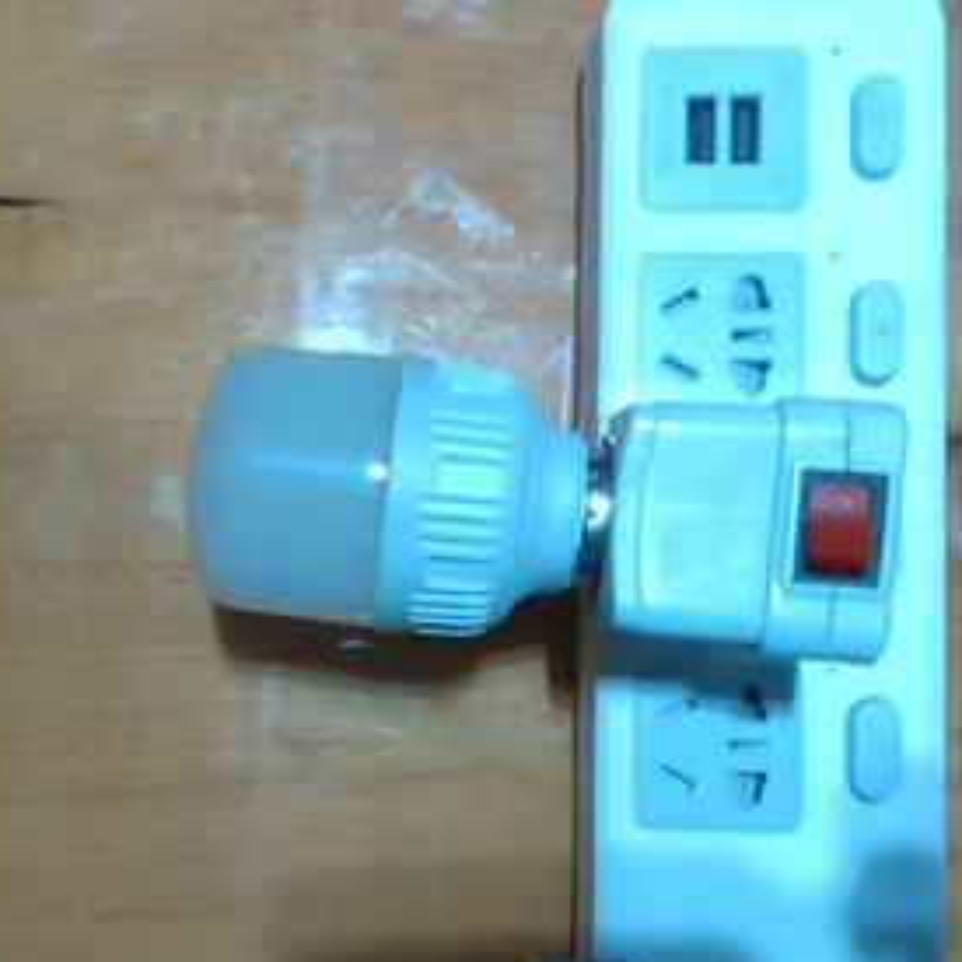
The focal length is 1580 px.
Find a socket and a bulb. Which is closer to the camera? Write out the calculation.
Socket: at (722, 299), depth ~ 32.2 cm
Bulb: at (386, 477), depth ~ 26.4 cm
Comparison: 26.4 < 32.2
Closer to the camera: bulb
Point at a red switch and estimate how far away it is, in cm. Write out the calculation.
Position in the image: (837, 512)
Endpoints: (837, 484), (837, 575)
Apparent size = 575 - 484 = 91 px
Actual size ~ 1.5 cm
Depth = focal length * actual size / apparent size = 1580 * 1.5 / 91 = 26.0 cm
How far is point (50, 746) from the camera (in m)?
0.36
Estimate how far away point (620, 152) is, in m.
0.32
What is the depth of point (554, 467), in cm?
26.9
